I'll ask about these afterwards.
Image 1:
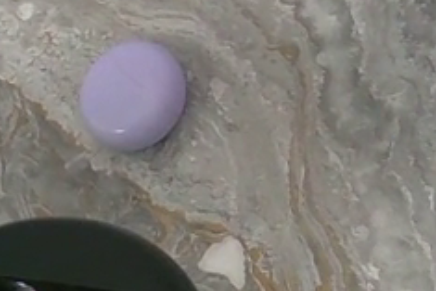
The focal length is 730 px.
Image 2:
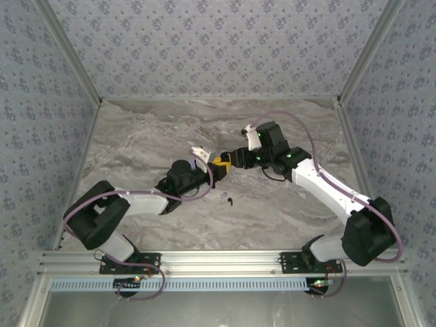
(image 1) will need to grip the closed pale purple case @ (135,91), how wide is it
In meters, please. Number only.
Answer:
0.049
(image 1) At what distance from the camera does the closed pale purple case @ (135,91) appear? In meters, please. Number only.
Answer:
0.309
